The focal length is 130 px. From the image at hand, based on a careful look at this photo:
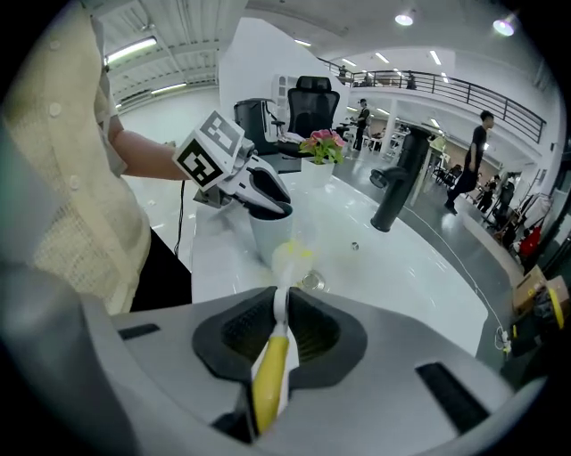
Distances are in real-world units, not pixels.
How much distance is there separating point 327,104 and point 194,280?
1.683m

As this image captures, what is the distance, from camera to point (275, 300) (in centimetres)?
9.7

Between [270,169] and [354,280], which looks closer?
[354,280]

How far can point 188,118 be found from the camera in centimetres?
247.2

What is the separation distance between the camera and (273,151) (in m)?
2.531

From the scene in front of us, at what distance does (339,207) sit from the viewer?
0.989ft

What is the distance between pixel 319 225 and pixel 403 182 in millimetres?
178

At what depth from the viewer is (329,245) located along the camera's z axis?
256 millimetres

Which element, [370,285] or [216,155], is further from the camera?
[370,285]

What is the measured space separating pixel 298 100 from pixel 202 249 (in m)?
1.630

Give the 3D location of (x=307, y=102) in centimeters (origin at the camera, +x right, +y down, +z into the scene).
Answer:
(23.0, -124.5, 110.2)

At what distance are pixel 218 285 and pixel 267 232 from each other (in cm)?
9.7

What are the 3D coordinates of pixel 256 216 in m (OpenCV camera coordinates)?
(-0.046, -0.011, 0.214)

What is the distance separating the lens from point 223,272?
6.67 inches

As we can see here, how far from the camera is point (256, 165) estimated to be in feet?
0.736

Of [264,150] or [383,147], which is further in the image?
[383,147]

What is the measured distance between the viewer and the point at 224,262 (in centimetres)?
18.1
